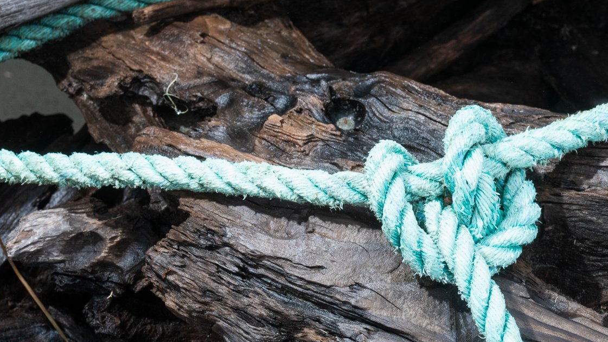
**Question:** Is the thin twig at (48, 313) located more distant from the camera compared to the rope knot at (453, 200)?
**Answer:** Yes

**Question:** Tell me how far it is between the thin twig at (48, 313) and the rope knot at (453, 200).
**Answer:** 278 mm

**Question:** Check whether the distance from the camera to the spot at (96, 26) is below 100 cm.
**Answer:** Yes

